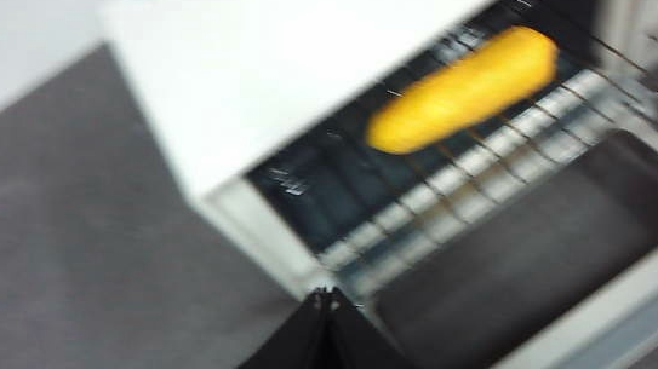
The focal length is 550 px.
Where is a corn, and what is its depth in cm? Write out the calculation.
Location: (463, 87)
Edges: (372, 147), (553, 42)
Size in the image = sqrt((553 - 372)^2 + (147 - 42)^2) = 209 px
Actual size: about 13.2 cm
Depth = focal length * actual size / size in the image = 550 * 13.2 / 209 = 34.7 cm
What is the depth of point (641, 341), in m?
0.324
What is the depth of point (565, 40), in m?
0.385
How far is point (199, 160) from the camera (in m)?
0.294
